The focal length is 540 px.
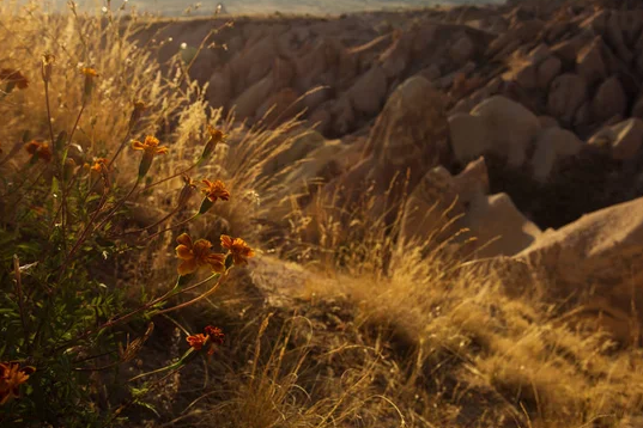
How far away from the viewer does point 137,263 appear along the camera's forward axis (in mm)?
2072

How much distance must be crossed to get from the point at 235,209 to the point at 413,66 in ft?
88.3

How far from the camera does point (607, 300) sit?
17.6 ft

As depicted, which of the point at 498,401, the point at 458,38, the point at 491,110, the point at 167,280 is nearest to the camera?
the point at 167,280

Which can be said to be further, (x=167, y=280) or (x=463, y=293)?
(x=463, y=293)

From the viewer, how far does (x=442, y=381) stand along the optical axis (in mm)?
2432

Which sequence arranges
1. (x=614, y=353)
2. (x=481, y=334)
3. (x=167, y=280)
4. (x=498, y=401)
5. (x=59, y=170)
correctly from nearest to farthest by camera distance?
(x=59, y=170), (x=167, y=280), (x=498, y=401), (x=481, y=334), (x=614, y=353)

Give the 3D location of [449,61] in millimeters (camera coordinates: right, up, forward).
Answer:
(6443, 7681, 27160)

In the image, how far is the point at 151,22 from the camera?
2.88m

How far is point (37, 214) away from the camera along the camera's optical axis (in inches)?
56.0

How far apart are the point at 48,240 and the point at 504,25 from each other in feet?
118

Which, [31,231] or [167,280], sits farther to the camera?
[167,280]

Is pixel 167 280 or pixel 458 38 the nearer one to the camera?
pixel 167 280

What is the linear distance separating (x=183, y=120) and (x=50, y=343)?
1978 millimetres

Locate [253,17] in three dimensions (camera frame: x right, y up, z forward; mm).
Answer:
(-4929, 14225, 38962)

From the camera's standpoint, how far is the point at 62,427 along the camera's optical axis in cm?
120

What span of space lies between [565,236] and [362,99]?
19995 mm

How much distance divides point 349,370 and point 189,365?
57 cm

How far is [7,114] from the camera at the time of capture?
2479mm

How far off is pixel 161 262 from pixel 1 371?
1226mm

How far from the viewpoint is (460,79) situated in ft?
73.2

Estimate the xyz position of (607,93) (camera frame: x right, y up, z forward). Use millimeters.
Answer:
(10985, 4621, 20742)

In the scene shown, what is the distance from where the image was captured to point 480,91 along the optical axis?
66.2 ft
